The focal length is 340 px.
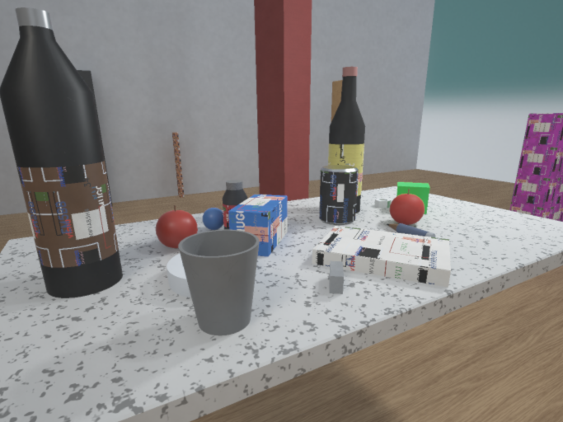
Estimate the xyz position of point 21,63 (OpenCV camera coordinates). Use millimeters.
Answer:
(-262, -147, 343)

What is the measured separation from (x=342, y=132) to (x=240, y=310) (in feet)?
1.59

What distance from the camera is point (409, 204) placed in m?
0.64

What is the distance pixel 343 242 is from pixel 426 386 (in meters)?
0.85

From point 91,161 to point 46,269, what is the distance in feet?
0.45

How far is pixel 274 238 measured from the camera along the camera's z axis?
53.8cm

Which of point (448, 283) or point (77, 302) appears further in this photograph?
point (448, 283)

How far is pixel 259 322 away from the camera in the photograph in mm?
346

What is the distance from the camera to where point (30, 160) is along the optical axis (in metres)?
0.35

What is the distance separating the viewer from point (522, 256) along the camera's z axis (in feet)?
1.67

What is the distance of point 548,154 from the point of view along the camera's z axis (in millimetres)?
2010

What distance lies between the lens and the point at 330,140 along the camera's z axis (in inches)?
28.49

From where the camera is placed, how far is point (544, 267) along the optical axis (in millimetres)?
512

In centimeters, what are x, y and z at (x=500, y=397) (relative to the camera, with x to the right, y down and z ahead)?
(67.8, 57.8, 102.3)

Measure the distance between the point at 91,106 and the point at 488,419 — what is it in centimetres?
122.0

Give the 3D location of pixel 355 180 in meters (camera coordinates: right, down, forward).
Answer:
(0.143, -0.059, 0.654)

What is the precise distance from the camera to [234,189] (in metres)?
0.59

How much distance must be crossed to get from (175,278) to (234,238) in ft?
0.32

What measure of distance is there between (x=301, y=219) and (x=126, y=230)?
34.6cm
